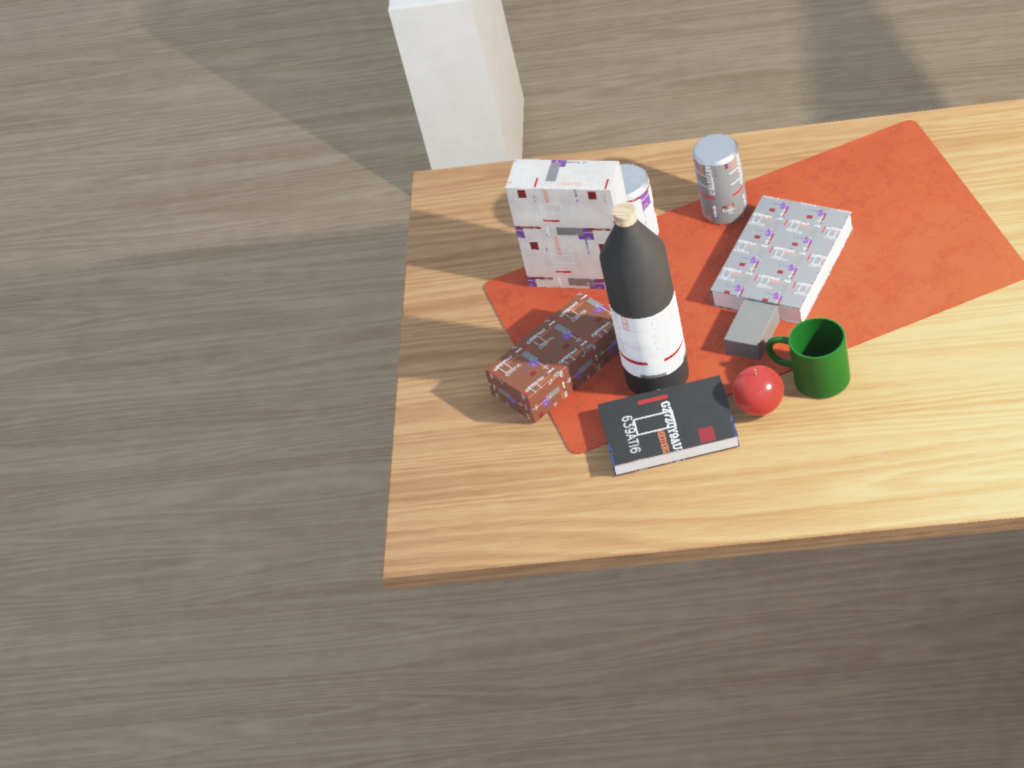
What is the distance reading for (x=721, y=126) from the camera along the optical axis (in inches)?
203.35

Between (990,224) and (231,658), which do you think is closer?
(990,224)

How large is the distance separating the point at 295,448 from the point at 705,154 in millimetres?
1387

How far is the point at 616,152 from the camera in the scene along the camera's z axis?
12.682 ft

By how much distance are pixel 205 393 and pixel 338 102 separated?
833 millimetres

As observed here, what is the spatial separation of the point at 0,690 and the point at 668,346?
1632mm

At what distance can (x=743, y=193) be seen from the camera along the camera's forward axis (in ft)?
12.109

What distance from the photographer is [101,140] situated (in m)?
5.491

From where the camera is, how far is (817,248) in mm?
3600

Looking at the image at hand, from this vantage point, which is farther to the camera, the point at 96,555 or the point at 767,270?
the point at 96,555

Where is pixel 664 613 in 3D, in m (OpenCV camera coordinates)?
(0.257, 0.387, 4.351)

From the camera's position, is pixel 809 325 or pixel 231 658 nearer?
pixel 809 325

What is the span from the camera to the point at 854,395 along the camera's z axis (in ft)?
11.310

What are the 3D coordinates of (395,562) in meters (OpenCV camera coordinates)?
(-0.153, 0.234, 3.392)

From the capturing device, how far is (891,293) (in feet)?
11.680

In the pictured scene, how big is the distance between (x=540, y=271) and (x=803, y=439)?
1.606 feet

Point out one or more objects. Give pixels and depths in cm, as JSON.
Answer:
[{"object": "can", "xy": [720, 179], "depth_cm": 364.5}, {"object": "mug", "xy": [816, 357], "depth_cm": 339.6}]

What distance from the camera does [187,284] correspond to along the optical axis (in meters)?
5.130
